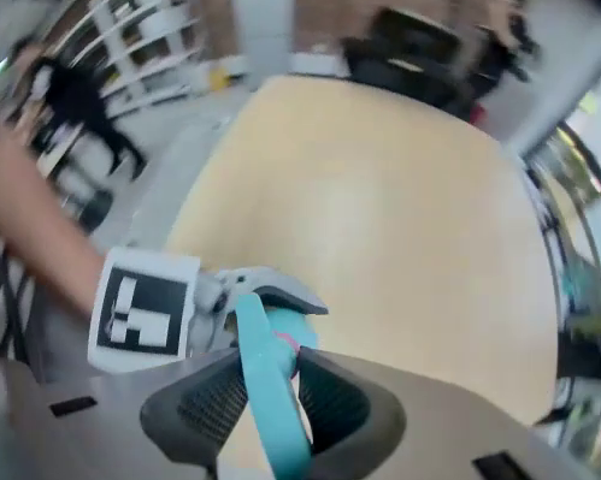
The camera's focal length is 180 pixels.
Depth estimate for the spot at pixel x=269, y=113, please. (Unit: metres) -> Somewhere near 0.454 metres.
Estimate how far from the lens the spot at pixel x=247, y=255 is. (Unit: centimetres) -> Depth: 28.7 centimetres.
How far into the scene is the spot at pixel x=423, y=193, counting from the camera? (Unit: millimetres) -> I'd say 370 millimetres.
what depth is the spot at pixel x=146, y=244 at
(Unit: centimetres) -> Depth: 113.7 centimetres.
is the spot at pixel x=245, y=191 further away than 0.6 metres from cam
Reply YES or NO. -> NO
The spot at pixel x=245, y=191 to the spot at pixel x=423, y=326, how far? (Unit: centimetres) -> I get 39.9 centimetres.
